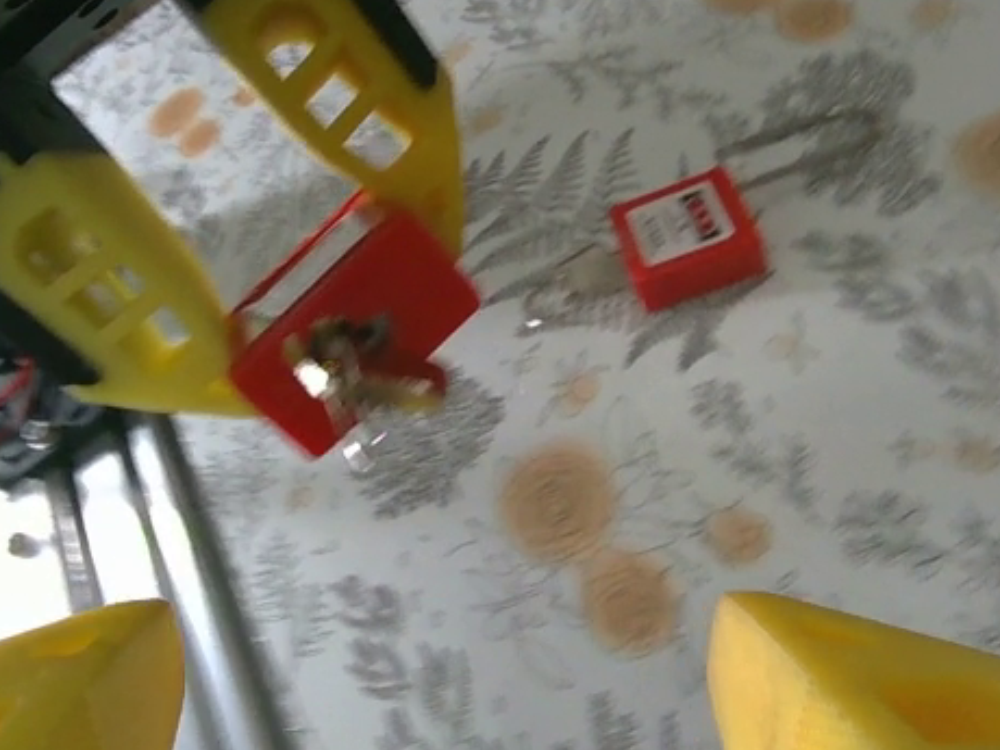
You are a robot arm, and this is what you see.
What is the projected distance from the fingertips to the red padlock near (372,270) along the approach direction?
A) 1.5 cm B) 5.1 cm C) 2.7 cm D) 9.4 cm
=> B
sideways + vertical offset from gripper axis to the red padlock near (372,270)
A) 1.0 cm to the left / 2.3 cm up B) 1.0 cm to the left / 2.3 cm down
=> A
